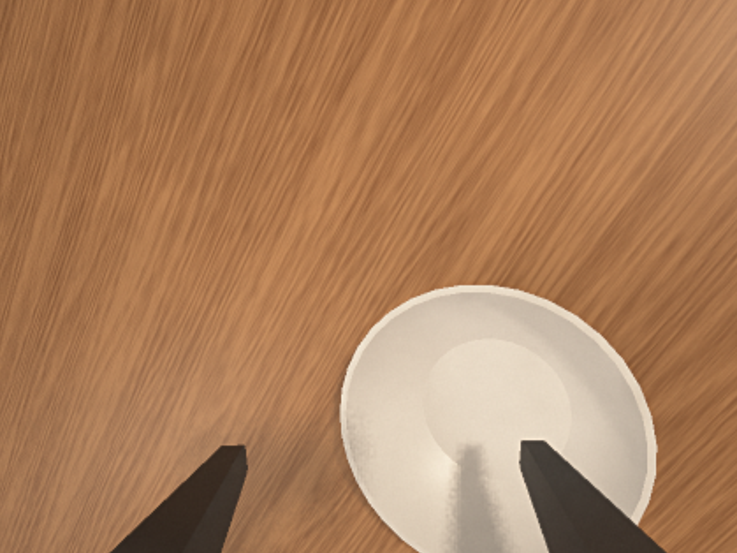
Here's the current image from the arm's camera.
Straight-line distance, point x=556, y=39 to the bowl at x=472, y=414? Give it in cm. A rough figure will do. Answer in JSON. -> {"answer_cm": 17}
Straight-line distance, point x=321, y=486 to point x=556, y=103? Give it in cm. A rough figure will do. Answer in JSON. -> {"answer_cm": 24}
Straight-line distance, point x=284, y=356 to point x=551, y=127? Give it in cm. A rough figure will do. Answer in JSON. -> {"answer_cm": 18}
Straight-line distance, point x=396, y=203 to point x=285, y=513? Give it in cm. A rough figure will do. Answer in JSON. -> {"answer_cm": 20}
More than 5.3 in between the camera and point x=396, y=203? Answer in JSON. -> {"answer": true}
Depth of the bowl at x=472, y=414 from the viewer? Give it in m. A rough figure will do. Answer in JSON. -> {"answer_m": 0.23}
